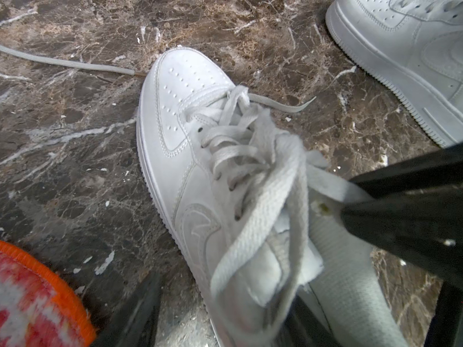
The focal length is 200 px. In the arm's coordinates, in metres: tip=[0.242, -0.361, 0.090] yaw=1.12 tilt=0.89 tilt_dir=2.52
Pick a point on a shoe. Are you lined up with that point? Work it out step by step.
Shoe: at (421, 44)
Going straight down, the gripper lands at: (193, 270)
Error right in the image ≈ 0.269 m
Error up in the image ≈ 0.236 m
Image right, in the arm's axes = (cos(yaw), sin(yaw)) = (cos(1.12), sin(1.12)) = (0.436, 0.900)
Image up, in the arm's axes = (-sin(yaw), cos(yaw)) = (-0.900, 0.436)
Move = error right × image right + error up × image up = 0.269 × (0.436, 0.900) + 0.236 × (-0.900, 0.436) = (-0.095, 0.345) m
Target = tip + move = (0.242, -0.361) + (-0.095, 0.345) = (0.147, -0.016) m
Length of the move = √((-0.095)² + 0.345²) = 0.358 m
Lined up (within 0.02 m)? 0.358 ≥ 0.02, so no
